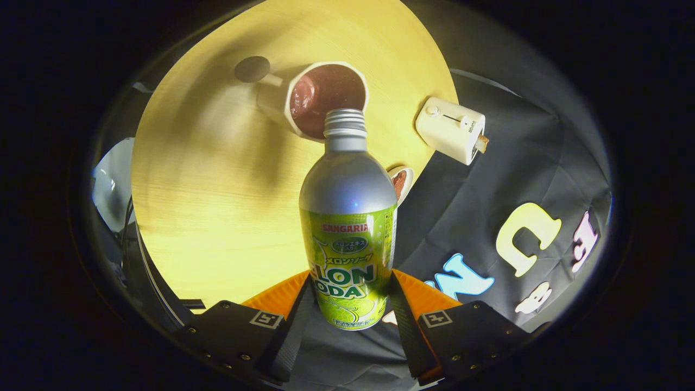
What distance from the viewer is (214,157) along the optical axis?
0.615ft

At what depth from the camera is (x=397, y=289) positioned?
0.11 metres

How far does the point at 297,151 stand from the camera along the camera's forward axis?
0.28 meters

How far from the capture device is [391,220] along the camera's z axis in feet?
0.34

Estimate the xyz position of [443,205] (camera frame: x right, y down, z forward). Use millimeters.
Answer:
(400, 14, 705)

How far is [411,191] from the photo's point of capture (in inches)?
30.82

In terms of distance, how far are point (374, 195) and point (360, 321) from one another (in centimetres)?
11.7

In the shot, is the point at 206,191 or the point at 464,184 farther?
the point at 464,184

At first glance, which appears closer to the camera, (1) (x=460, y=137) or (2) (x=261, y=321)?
(2) (x=261, y=321)

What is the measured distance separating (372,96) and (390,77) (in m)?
0.08

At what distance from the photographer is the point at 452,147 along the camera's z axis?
0.40 m

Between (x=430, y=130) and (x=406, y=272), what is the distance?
71.3 centimetres

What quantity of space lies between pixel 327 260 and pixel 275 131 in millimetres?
230

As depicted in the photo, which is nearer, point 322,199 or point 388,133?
point 322,199

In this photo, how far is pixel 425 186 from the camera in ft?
2.46

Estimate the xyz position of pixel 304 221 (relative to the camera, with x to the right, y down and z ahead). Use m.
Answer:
(-0.029, 0.013, 0.104)

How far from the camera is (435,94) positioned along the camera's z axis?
0.42m

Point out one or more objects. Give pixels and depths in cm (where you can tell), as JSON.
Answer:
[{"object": "round worktop", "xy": [206, 190], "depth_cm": 20.3}, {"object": "cup", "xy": [326, 98]}, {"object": "bottle", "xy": [347, 228], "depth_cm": 9.2}, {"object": "white toaster", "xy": [450, 129], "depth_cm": 35.1}]
